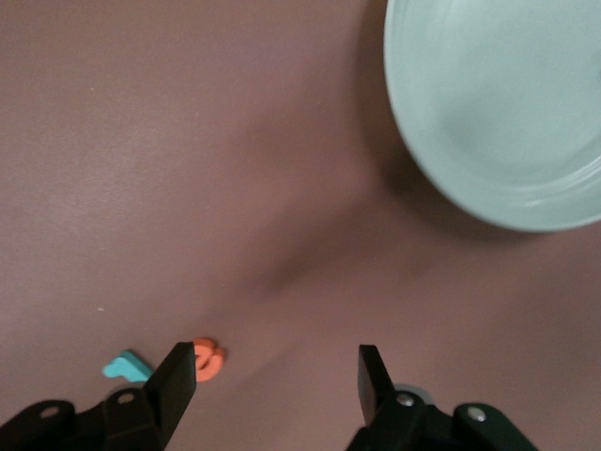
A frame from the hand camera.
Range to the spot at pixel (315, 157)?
8.1 in
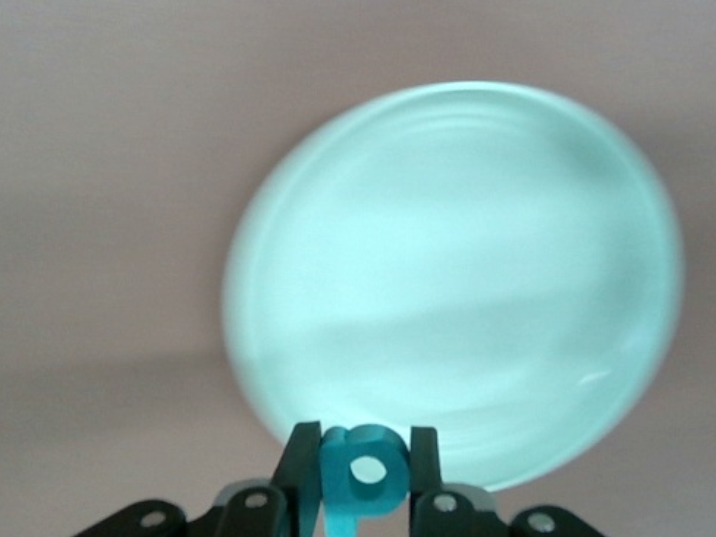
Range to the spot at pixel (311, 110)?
9.4 in
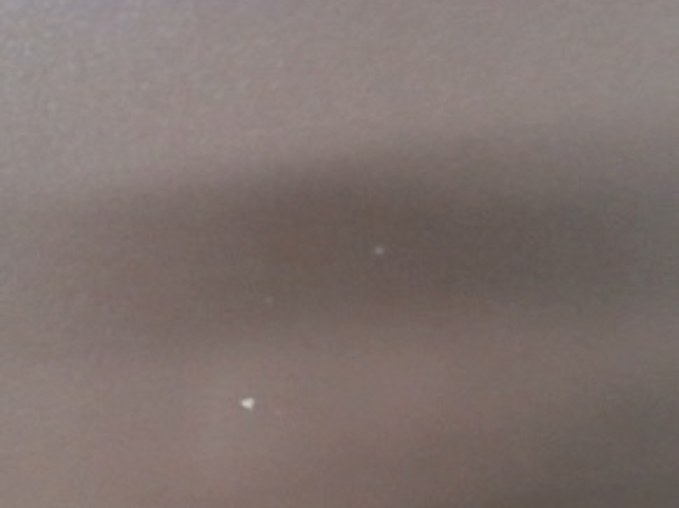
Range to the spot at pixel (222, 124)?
6.3 in
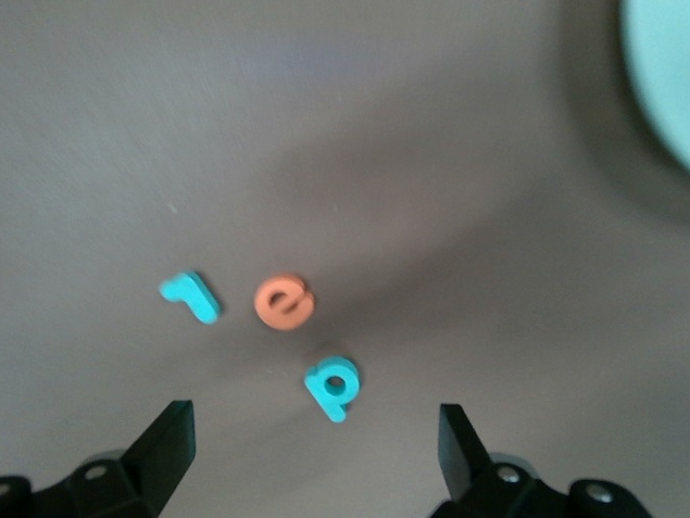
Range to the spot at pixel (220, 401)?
8.6 in
